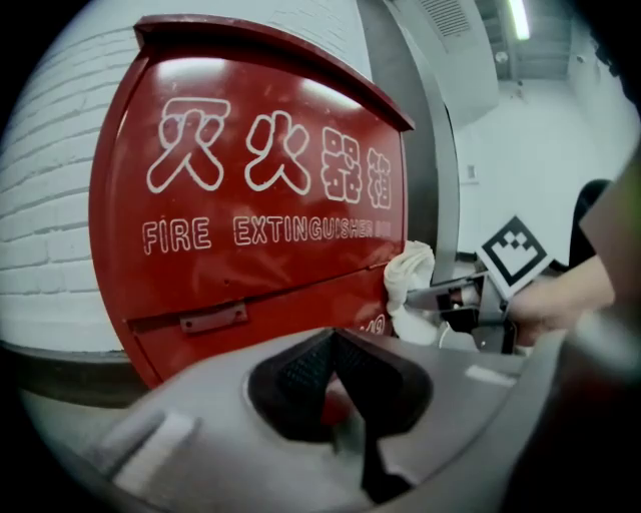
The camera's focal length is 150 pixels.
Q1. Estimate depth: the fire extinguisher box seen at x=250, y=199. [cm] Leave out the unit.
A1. 8.6

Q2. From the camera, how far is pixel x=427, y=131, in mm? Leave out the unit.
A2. 306

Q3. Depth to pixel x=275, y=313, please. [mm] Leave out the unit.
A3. 109

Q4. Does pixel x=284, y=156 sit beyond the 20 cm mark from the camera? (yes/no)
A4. No.

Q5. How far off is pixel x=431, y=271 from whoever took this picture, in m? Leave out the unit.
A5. 0.212

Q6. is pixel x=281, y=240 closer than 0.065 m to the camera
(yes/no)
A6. No.

